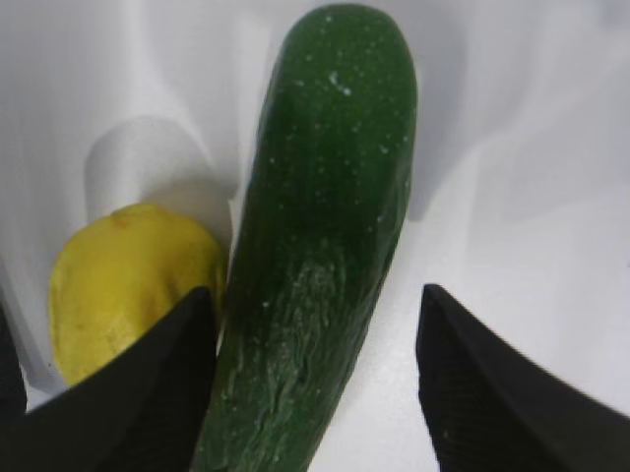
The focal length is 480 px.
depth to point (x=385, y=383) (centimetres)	19.0
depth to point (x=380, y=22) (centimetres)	12.1
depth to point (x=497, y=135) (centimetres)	15.0
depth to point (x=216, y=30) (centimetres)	14.9
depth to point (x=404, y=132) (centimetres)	12.1
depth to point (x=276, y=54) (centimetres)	14.9
